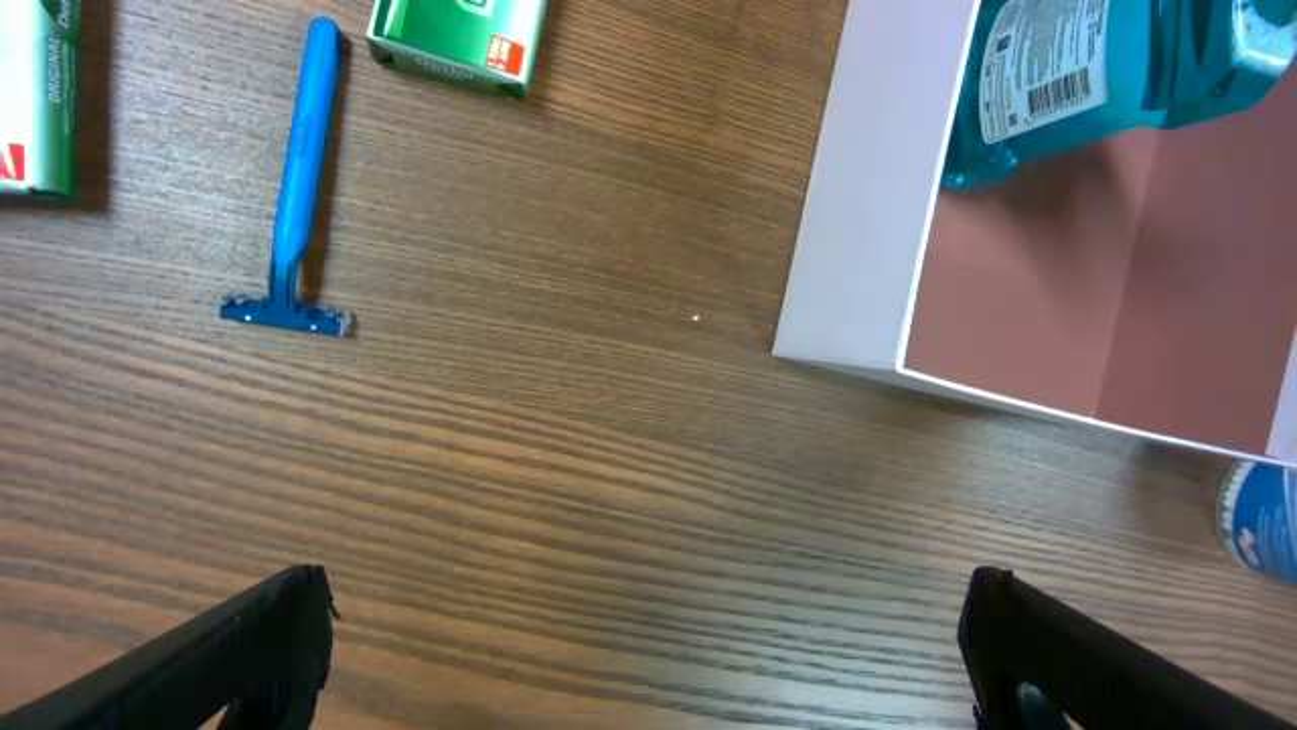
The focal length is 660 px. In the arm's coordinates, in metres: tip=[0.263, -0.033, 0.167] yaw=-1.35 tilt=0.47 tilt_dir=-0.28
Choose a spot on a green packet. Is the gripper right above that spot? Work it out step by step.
Green packet: at (47, 67)
Where the gripper would land: (541, 425)
Error right in the picture ~ -0.158 m
Error up in the picture ~ 0.121 m
Picture right, in the arm's axes = (cos(yaw), sin(yaw)) = (cos(-1.35), sin(-1.35)) = (0.219, -0.976)
Picture up, in the arm's axes = (-sin(yaw), cos(yaw)) = (0.976, 0.219)
Move = error right * picture right + error up * picture up = -0.158 * (0.219, -0.976) + 0.121 * (0.976, 0.219) = (0.083, 0.181) m
Goal = tip + move = (0.263, -0.033) + (0.083, 0.181) = (0.346, 0.148) m
Distance to move = sqrt(0.083**2 + 0.181**2) = 0.199 m
Lined up (within 0.02 m)? 0.199 >= 0.02, so no
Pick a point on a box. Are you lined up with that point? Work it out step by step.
Box: at (467, 41)
Where the gripper would land: (541, 425)
Error right in the picture ~ -0.029 m
Error up in the picture ~ 0.141 m
Picture right, in the arm's axes = (cos(yaw), sin(yaw)) = (cos(-1.35), sin(-1.35)) = (0.219, -0.976)
Picture up, in the arm's axes = (-sin(yaw), cos(yaw)) = (0.976, 0.219)
Move = error right * picture right + error up * picture up = -0.029 * (0.219, -0.976) + 0.141 * (0.976, 0.219) = (0.131, 0.059) m
Goal = tip + move = (0.263, -0.033) + (0.131, 0.059) = (0.394, 0.026) m
Distance to move = sqrt(0.131**2 + 0.059**2) = 0.144 m
Lined up (within 0.02 m)? 0.144 >= 0.02, so no
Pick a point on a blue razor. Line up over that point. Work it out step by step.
Blue razor: at (276, 311)
Where the gripper would land: (541, 425)
Error right in the picture ~ -0.096 m
Error up in the picture ~ 0.045 m
Picture right, in the arm's axes = (cos(yaw), sin(yaw)) = (cos(-1.35), sin(-1.35)) = (0.219, -0.976)
Picture up, in the arm's axes = (-sin(yaw), cos(yaw)) = (0.976, 0.219)
Move = error right * picture right + error up * picture up = -0.096 * (0.219, -0.976) + 0.045 * (0.976, 0.219) = (0.023, 0.104) m
Goal = tip + move = (0.263, -0.033) + (0.023, 0.104) = (0.286, 0.071) m
Distance to move = sqrt(0.023**2 + 0.104**2) = 0.107 m
Lined up before the move (within 0.02 m)? 0.107 >= 0.02, so no
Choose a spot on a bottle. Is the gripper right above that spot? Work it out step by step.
Bottle: at (1087, 69)
Where the gripper would land: (541, 425)
Error right in the picture ~ 0.176 m
Error up in the picture ~ 0.130 m
Picture right, in the arm's axes = (cos(yaw), sin(yaw)) = (cos(-1.35), sin(-1.35)) = (0.219, -0.976)
Picture up, in the arm's axes = (-sin(yaw), cos(yaw)) = (0.976, 0.219)
Move = error right * picture right + error up * picture up = 0.176 * (0.219, -0.976) + 0.130 * (0.976, 0.219) = (0.165, -0.143) m
Goal = tip + move = (0.263, -0.033) + (0.165, -0.143) = (0.428, -0.176) m
Distance to move = sqrt(0.165**2 + (-0.143)**2) = 0.218 m
Lined up (within 0.02 m)? 0.218 >= 0.02, so no
